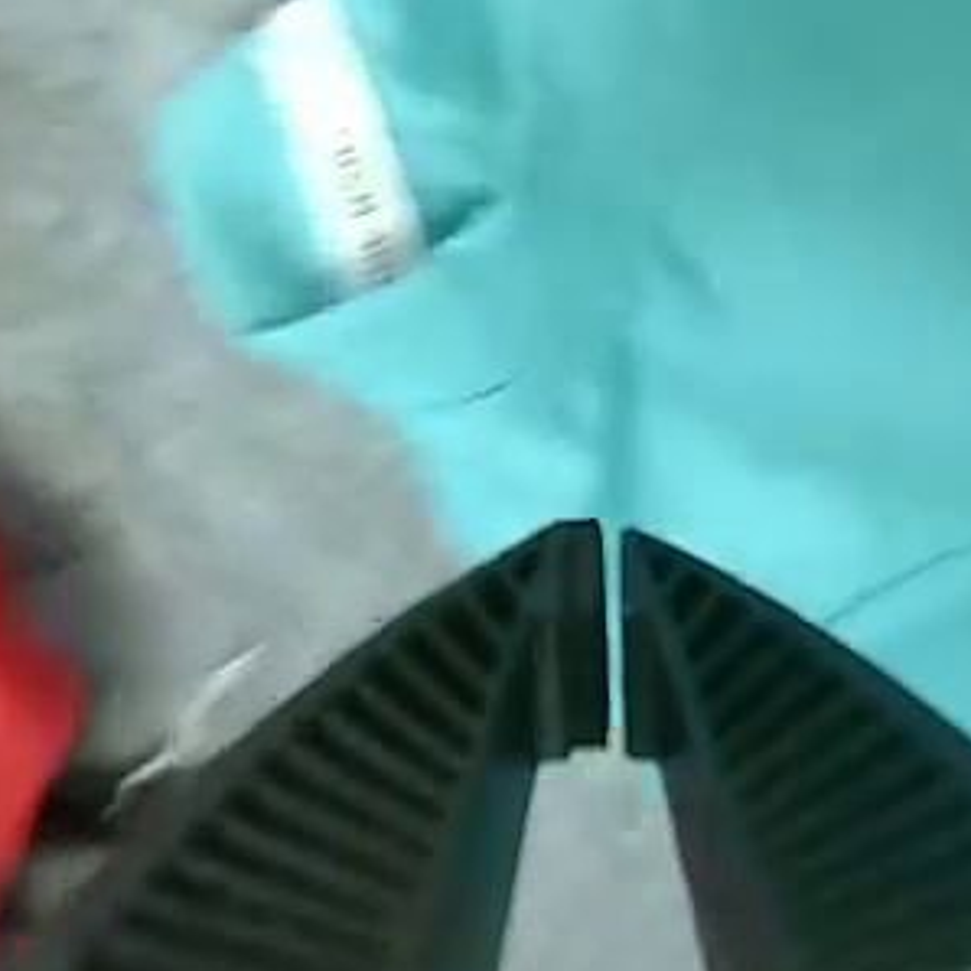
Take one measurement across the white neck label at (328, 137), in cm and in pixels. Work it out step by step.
True size ≈ 1.4 cm
Endpoints: (289, 151), (385, 119)
Size in pixels = √((385 − 289)² + (151 − 119)²) = 101 px
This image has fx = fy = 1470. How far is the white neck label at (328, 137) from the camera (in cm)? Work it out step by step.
Distance = focal length × true size ÷ size in pixels = 1470 × 1.4 ÷ 101 = 20.4 cm
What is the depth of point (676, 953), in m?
0.212
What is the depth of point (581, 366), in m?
0.207
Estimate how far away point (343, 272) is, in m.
0.201
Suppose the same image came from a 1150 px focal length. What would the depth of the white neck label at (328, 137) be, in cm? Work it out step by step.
Distance = focal length × true size ÷ size in pixels = 1150 × 1.4 ÷ 101 = 15.9 cm
